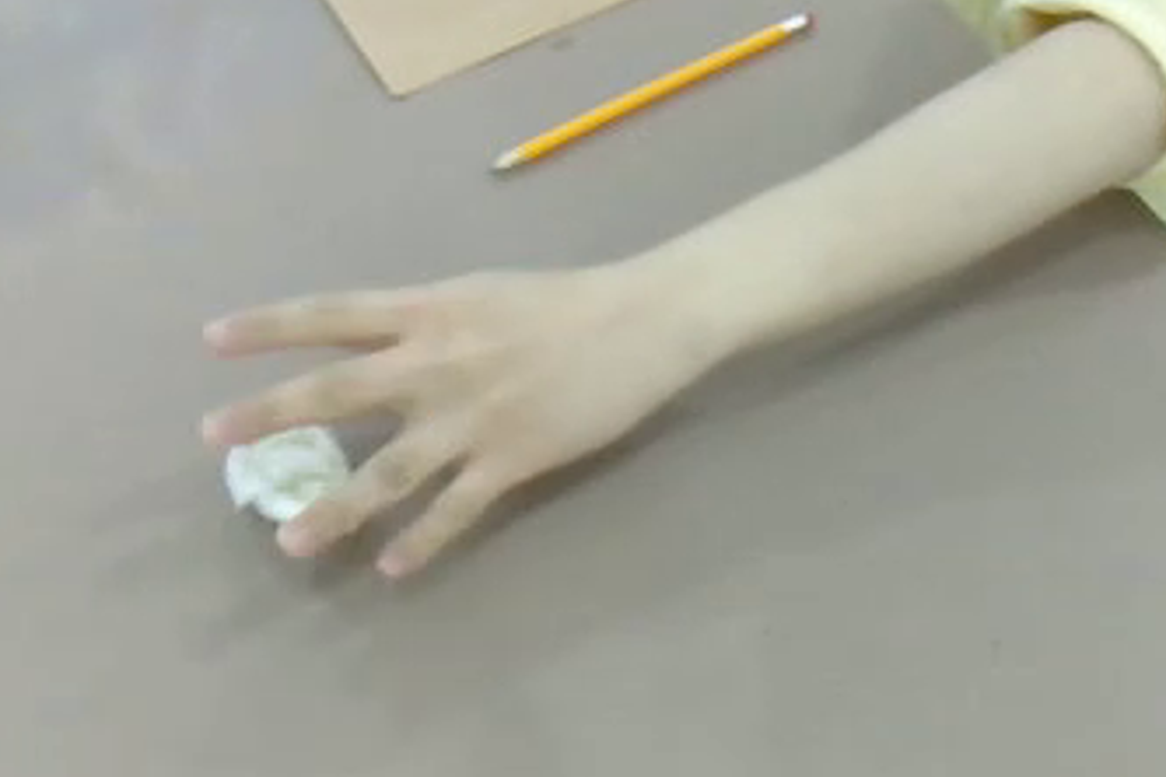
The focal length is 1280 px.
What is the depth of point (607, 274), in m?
0.456
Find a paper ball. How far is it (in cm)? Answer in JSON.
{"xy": [281, 470], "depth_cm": 46.6}
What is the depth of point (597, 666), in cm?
47.3
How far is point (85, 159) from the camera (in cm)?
56.2
